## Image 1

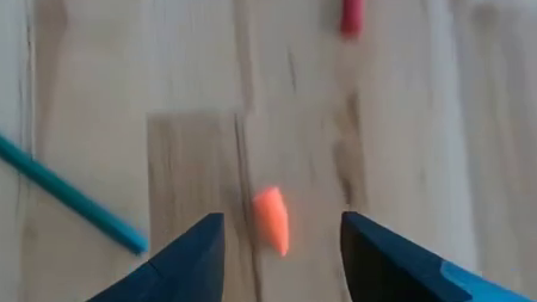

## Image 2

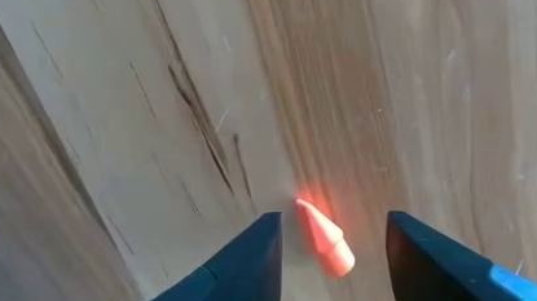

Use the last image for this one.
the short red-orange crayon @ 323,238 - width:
0.011 m
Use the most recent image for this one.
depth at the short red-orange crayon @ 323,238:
0.130 m
